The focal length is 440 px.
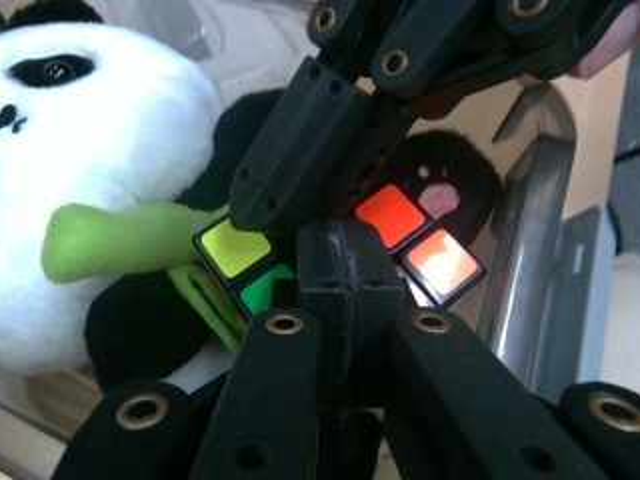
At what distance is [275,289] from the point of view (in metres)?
0.095

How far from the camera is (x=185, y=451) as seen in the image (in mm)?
53

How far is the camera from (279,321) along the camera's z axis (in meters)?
0.069

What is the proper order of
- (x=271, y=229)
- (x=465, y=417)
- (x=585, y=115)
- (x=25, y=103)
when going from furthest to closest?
(x=585, y=115)
(x=25, y=103)
(x=271, y=229)
(x=465, y=417)

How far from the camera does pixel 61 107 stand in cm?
13.5

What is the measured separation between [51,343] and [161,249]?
0.059m

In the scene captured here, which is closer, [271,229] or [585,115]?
[271,229]

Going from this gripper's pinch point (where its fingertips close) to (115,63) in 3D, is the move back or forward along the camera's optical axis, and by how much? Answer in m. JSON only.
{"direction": "forward", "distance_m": 0.039}

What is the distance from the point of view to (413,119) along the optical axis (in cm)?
9.3

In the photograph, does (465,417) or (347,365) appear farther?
(347,365)

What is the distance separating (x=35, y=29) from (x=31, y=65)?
26mm

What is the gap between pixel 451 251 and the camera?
4.05 inches

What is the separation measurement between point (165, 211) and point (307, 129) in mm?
50

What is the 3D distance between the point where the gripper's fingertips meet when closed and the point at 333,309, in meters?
0.038

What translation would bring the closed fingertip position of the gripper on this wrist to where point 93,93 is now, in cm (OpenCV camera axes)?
(-7.9, -5.7, 2.7)

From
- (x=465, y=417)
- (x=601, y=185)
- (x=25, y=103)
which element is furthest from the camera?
(x=601, y=185)

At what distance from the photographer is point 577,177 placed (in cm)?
28.1

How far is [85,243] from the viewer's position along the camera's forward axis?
0.101 metres

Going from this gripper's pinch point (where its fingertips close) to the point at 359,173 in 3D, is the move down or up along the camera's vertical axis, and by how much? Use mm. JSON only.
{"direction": "up", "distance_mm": 23}

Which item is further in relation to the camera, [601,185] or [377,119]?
[601,185]

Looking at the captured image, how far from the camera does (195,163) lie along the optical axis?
0.156 meters

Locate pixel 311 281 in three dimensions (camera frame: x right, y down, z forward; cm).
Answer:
(-0.2, 0.7, 7.8)

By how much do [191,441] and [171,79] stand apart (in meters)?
0.139

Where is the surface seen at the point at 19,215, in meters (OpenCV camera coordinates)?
(-0.091, -0.008, 0.125)

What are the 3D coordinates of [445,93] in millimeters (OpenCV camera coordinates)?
(24, -28, 84)

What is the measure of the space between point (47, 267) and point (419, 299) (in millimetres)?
88
